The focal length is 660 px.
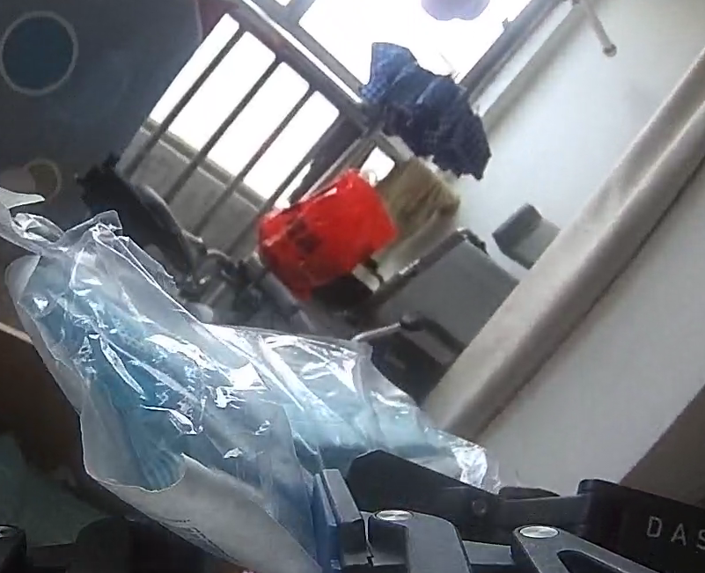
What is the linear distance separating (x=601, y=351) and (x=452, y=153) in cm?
69.9

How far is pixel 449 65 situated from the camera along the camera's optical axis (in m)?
2.153

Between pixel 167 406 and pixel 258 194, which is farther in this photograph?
pixel 258 194

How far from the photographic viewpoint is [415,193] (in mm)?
2114

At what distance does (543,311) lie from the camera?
1.144 meters

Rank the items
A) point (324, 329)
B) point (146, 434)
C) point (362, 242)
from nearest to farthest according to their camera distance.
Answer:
point (146, 434) → point (324, 329) → point (362, 242)

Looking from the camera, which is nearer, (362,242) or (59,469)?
(59,469)

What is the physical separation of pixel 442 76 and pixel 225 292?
74.4 cm

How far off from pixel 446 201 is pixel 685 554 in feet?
6.737

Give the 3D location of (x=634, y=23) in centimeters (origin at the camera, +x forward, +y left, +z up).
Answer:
(186.0, -91.3, 84.0)

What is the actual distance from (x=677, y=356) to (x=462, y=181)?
1.315 m

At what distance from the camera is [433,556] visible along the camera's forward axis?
0.274 ft

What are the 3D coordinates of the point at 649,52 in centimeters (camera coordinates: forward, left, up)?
(176.8, -90.6, 70.8)

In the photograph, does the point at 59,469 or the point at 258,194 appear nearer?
the point at 59,469

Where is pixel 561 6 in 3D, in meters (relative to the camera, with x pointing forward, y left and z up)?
(2.083, -0.746, 0.973)

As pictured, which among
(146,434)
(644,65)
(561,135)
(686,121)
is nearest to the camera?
(146,434)

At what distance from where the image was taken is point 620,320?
1074 mm

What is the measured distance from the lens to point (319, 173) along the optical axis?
192.8cm

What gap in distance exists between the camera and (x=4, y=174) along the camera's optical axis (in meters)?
1.466

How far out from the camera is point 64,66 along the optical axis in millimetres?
1409

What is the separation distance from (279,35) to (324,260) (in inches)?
25.68

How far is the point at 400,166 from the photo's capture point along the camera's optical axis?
207.5 centimetres

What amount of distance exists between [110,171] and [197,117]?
20.93 inches
